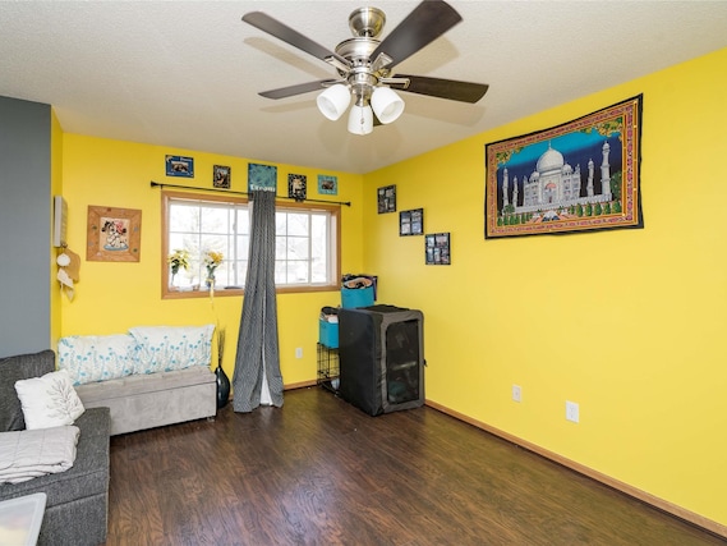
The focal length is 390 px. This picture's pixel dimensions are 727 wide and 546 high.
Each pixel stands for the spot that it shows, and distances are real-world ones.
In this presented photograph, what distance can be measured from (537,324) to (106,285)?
3.55 metres

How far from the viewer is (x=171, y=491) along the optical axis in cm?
229

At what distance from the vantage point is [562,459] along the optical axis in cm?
275

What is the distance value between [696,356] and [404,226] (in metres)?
2.54

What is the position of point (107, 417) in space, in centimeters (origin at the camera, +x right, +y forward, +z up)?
(-166, 245, -94)

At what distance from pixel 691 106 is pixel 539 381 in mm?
1905

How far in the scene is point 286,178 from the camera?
4.20 metres

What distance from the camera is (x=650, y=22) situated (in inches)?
72.7

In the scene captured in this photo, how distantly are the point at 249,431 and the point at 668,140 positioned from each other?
3.47m

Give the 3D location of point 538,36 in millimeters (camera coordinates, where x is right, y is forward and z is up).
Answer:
(845, 1930, 1149)

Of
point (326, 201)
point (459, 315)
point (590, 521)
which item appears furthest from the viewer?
point (326, 201)

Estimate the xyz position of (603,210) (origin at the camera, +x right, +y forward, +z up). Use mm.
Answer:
(1515, 2536, 397)

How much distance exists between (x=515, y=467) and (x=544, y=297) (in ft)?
3.91

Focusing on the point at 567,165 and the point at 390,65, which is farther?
the point at 567,165

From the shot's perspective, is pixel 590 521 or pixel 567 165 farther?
pixel 567 165

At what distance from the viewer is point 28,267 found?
99.2 inches

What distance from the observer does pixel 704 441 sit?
2.14 meters

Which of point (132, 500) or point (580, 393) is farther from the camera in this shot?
point (580, 393)

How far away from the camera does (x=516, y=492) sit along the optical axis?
7.79 feet

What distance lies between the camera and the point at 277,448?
289 cm

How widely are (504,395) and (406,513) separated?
4.49 feet

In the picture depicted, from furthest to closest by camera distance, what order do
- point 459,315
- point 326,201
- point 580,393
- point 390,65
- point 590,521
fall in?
point 326,201
point 459,315
point 580,393
point 590,521
point 390,65

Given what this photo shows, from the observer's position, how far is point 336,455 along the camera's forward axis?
279 centimetres
